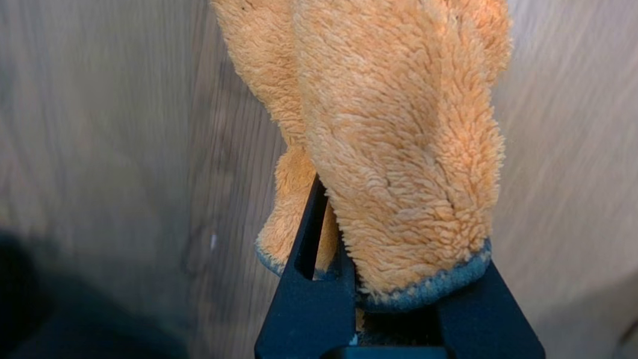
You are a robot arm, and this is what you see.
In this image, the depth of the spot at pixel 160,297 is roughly 48.0 centimetres.
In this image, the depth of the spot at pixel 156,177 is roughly 39.9 centimetres.
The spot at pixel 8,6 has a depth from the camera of 32.0 centimetres.
